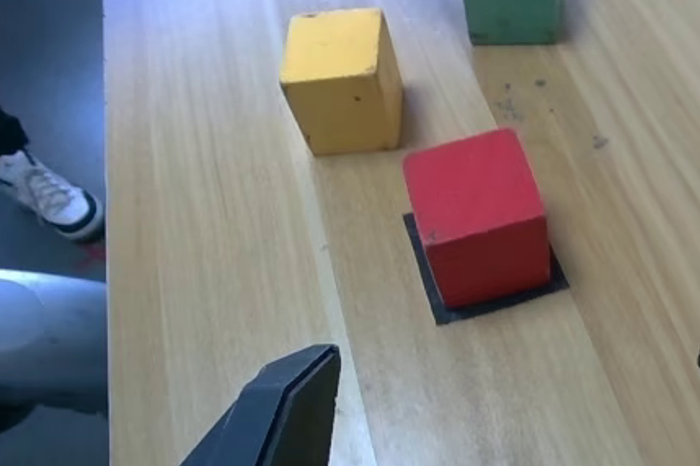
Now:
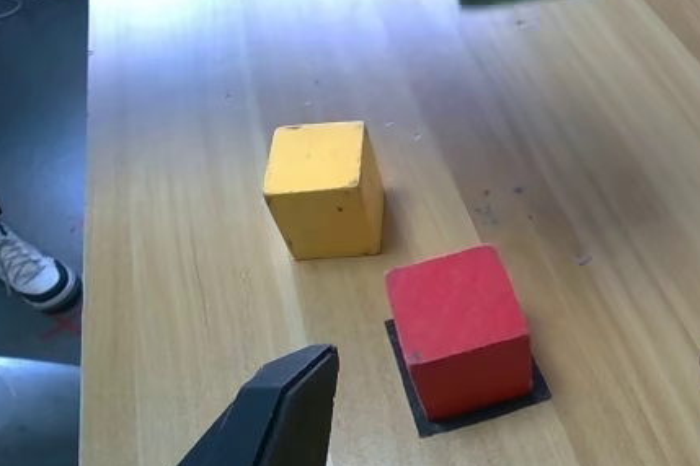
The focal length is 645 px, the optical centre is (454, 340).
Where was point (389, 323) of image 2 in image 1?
[407, 217]
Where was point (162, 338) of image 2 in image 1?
[183, 232]
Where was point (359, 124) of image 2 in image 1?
[376, 10]
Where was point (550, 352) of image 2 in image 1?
[569, 243]
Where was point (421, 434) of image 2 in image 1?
[438, 322]
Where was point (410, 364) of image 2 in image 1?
[427, 248]
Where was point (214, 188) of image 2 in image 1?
[231, 86]
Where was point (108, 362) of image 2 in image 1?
[132, 256]
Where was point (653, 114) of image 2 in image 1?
[684, 2]
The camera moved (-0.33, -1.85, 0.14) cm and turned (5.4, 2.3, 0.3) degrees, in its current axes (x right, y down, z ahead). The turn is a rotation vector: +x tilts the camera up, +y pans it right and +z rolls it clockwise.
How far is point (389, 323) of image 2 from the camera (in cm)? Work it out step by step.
Same point in image 1: (407, 217)
Lens distortion: small
Corrected for the turn = (407, 217) rotated by (-5.4, -2.3, -0.3) degrees = (381, 279)
Shift in y = 279 - 323 = -44 px
Pixels from centre = 279 - 340 = -61 px
Depth = (focal length × move down - pixels from centre × move ahead) / shift = (645 × (-1.85) - (-61) × 0.14) / (-44) = (-1193.25 - (-8.54)) / (-44) = -1184.71 / (-44) = 26.9 cm
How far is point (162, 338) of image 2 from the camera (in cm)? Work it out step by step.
Same point in image 1: (183, 232)
Lens distortion: small
Corrected for the turn = (183, 232) rotated by (-5.4, -2.3, -0.3) degrees = (155, 294)
Shift in y = 294 - 338 = -44 px
Pixels from centre = 294 - 340 = -46 px
Depth = (focal length × move down - pixels from centre × move ahead) / shift = (645 × (-1.85) - (-46) × 0.14) / (-44) = (-1193.25 - (-6.44)) / (-44) = -1186.81 / (-44) = 27.0 cm
